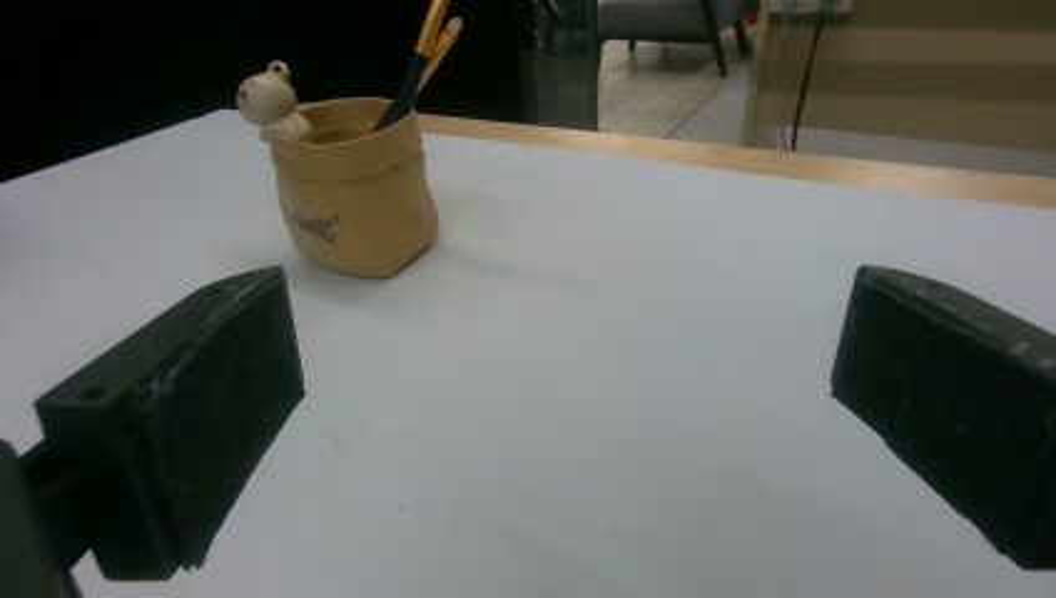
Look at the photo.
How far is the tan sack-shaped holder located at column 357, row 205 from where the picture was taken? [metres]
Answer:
about 0.268 m
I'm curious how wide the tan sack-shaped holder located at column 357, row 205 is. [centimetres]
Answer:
about 7.5 cm
